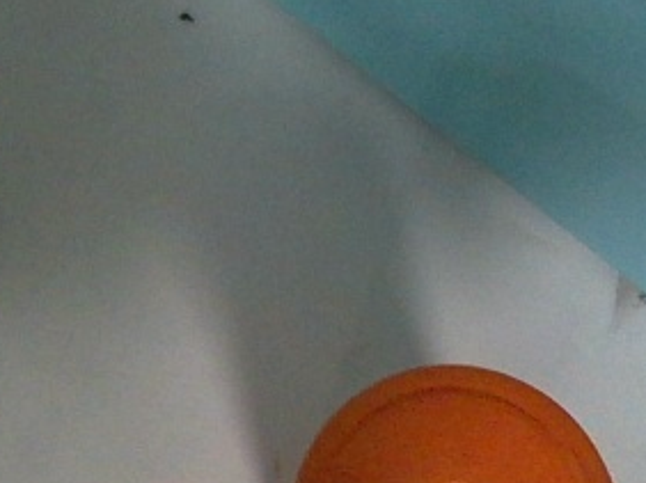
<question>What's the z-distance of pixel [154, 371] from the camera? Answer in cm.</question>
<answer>20.5 centimeters</answer>
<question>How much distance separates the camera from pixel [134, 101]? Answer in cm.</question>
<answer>23.0 centimeters</answer>
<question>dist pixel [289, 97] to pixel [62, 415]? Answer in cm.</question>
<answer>9.5 centimeters</answer>
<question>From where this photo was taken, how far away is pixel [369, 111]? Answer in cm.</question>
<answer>23.3 centimeters</answer>
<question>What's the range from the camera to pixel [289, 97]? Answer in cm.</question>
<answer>23.3 centimeters</answer>
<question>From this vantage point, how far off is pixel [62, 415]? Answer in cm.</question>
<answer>20.0 centimeters</answer>
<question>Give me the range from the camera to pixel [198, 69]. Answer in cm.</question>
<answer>23.5 centimeters</answer>
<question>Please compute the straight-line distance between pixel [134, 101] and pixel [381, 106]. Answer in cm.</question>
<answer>6.1 centimeters</answer>
